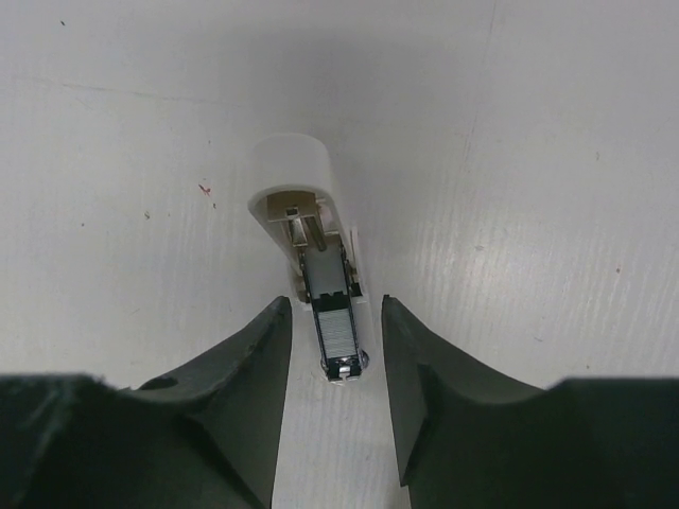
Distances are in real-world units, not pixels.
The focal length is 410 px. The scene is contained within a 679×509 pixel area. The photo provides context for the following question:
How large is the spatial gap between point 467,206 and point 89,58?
16.2 centimetres

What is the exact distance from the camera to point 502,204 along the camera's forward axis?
16.3 cm

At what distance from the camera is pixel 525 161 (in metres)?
0.16

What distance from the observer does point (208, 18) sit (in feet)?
0.52

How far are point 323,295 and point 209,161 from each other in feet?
0.24

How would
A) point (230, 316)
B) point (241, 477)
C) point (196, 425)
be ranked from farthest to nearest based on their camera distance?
point (230, 316), point (241, 477), point (196, 425)

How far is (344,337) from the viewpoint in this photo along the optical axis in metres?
0.16

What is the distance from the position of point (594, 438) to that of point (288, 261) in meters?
0.15

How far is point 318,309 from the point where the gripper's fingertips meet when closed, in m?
0.009

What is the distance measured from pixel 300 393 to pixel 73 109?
0.15 metres

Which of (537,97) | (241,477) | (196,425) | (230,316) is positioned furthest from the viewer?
(230,316)

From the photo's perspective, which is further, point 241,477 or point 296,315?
point 296,315

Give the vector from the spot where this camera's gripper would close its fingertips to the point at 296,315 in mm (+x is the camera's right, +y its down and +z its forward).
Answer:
(-17, 7, 25)

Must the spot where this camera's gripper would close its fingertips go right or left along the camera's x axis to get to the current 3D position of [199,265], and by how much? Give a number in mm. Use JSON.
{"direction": "left", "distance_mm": 58}

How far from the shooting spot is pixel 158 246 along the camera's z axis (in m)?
0.17

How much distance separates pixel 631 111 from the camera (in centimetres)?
15.5

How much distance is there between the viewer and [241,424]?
0.07 m

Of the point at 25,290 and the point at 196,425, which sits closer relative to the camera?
the point at 196,425

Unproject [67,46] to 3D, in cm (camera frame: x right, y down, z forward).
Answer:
(-11.0, -8.5, 16.4)

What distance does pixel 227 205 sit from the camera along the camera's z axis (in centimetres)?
17.0

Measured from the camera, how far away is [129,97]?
0.17 meters

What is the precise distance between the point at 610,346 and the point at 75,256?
0.752 feet

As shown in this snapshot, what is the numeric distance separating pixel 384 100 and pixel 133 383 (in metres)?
0.16

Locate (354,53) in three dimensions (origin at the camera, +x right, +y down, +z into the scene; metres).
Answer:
(0.005, -0.078, 0.157)

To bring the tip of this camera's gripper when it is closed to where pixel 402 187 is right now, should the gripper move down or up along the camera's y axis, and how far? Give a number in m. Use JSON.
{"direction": "up", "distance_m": 0.046}

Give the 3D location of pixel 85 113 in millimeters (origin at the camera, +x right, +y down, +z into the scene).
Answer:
(-105, -59, 167)

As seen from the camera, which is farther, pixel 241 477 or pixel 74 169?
pixel 74 169
